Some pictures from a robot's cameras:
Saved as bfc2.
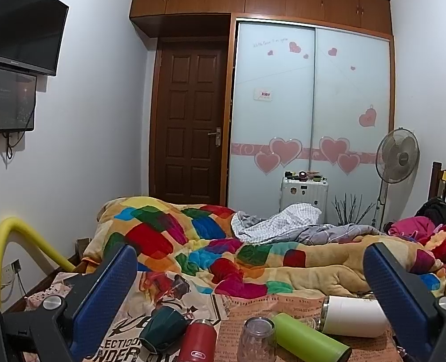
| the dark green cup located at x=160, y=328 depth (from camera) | 444 millimetres |
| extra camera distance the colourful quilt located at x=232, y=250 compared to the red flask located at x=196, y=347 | 633 millimetres |
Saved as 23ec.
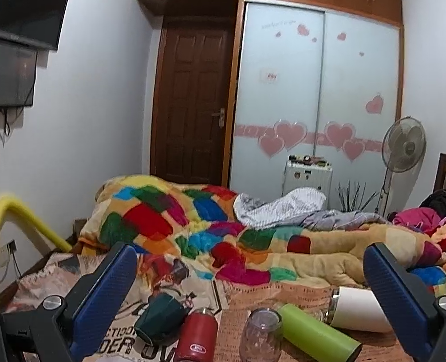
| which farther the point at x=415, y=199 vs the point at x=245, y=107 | The point at x=245, y=107 |
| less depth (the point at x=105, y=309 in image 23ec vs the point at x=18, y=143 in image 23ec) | The point at x=105, y=309 in image 23ec |
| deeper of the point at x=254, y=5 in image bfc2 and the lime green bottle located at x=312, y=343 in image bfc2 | The point at x=254, y=5 in image bfc2 |
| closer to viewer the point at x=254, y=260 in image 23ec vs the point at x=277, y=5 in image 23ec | The point at x=254, y=260 in image 23ec |
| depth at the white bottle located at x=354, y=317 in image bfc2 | 437 millimetres |
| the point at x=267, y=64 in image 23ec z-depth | 2122 millimetres |
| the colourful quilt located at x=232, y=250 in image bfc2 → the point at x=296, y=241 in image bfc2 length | 258 millimetres |
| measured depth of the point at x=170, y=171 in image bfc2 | 3070 millimetres |
